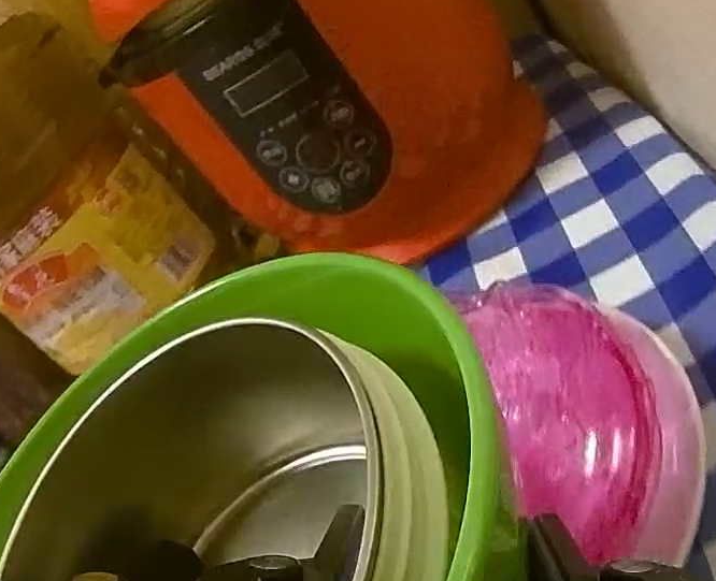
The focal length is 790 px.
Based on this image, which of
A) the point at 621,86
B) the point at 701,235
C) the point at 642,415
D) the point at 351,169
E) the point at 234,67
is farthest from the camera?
the point at 621,86

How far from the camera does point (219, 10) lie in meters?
0.389

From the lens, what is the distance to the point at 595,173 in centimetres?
45.1

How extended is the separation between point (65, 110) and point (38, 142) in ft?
0.093

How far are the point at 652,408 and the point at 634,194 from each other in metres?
0.194

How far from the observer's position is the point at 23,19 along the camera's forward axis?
48.7 centimetres

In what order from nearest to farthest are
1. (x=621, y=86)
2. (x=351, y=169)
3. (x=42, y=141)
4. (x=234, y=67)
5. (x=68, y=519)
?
(x=68, y=519) < (x=234, y=67) < (x=351, y=169) < (x=42, y=141) < (x=621, y=86)

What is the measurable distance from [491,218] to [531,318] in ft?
0.577

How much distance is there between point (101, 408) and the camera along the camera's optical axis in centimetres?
16.9

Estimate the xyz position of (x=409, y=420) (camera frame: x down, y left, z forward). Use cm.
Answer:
(2.0, -0.8, 12.4)

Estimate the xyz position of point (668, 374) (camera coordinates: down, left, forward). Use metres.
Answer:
(0.029, -0.109, 0.267)

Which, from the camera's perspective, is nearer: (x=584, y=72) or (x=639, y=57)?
(x=639, y=57)

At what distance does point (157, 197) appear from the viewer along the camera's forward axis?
534mm

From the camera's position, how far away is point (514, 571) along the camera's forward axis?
106 millimetres

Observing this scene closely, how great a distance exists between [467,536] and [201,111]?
14.43 inches

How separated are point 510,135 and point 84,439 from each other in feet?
1.237

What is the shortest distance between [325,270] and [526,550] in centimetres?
7.5

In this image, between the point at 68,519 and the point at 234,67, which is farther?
the point at 234,67

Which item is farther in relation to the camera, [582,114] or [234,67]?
[582,114]

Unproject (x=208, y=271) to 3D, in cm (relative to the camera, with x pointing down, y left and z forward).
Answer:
(-1.4, 10.6, 56.3)

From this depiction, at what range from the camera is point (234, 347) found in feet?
0.541

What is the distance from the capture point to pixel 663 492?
0.766 feet

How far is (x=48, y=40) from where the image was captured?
49.1cm
